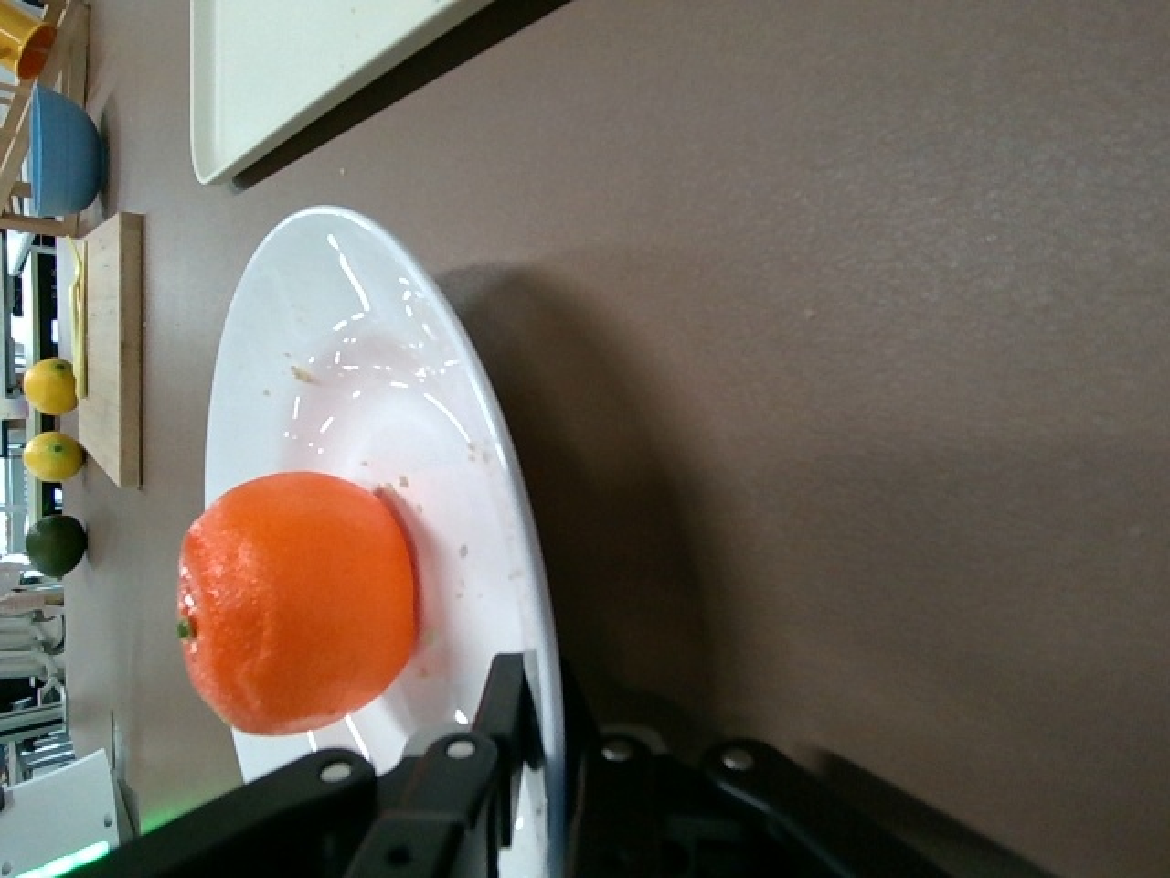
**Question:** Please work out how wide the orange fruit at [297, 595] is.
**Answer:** 63 millimetres

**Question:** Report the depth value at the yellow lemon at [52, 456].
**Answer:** 930 millimetres

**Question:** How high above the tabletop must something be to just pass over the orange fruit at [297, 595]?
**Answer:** 66 millimetres

